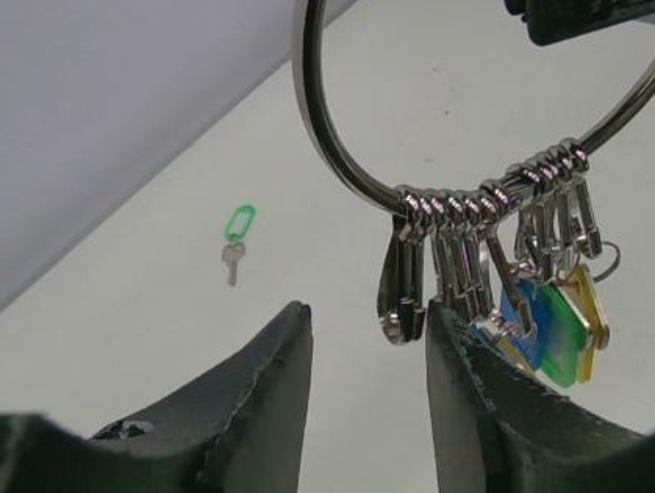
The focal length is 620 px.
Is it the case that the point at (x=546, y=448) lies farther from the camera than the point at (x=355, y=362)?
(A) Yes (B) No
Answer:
B
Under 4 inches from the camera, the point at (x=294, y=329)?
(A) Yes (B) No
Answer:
B
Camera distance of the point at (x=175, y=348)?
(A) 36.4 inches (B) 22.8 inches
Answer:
B
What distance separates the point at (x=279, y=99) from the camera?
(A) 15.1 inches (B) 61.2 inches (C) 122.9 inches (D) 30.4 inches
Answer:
D
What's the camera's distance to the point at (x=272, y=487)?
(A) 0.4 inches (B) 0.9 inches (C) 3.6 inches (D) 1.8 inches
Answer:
C
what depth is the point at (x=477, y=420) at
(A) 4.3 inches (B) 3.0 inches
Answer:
B
